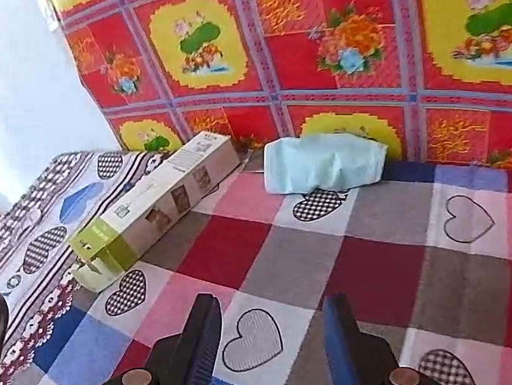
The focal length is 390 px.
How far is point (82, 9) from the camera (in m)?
0.396
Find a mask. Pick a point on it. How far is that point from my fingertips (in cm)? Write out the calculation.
Where the fingertips would meet: at (277, 311), depth ≈ 12.9 cm
Mask: at (324, 162), depth ≈ 37.3 cm
Forward = object depth - fingertip depth = 37.3 - 12.9 = 24.4 cm
Right of the fingertips ≈ 4.7 cm
Down from the fingertips ≈ -7.6 cm
Distance = √(forward² + right² + down²) = √(24.4² + 4.7² + (-7.6)²) = 26.0 cm
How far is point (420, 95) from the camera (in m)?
0.336
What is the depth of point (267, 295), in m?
0.316
